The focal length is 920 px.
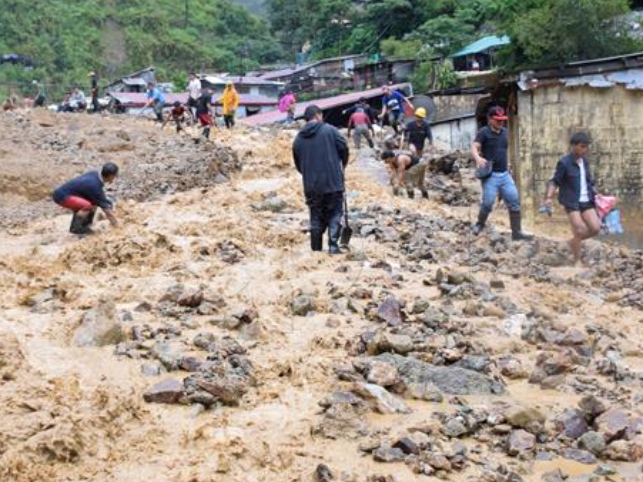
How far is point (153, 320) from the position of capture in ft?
21.6

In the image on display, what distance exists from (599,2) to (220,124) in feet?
45.5

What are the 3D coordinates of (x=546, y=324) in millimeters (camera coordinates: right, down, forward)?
(1624, 601, 6688)

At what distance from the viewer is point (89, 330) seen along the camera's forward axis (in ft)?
20.3

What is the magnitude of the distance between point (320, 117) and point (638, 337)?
3.33 meters

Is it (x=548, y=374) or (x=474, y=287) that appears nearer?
(x=548, y=374)

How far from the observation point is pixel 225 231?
979cm

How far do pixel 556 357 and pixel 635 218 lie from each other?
9.94 metres

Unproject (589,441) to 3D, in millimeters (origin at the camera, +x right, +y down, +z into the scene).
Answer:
(1380, 1031, 4784)

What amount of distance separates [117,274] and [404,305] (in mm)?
2849

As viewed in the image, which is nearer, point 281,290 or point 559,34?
point 281,290

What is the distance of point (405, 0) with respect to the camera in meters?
47.6

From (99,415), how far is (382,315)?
229 cm

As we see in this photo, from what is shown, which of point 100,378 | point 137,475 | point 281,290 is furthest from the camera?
point 281,290

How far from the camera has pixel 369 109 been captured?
30.1 m

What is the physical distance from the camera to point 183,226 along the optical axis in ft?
33.6

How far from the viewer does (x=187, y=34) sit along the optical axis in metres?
59.0

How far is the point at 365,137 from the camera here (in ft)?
62.8

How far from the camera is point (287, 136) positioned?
19614 mm

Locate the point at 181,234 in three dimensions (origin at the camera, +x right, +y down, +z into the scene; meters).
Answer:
(-1.48, -0.07, 9.75)

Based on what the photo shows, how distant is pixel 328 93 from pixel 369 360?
115ft

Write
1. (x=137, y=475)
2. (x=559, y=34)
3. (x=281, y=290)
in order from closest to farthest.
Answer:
(x=137, y=475) < (x=281, y=290) < (x=559, y=34)

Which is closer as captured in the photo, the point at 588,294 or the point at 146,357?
the point at 146,357
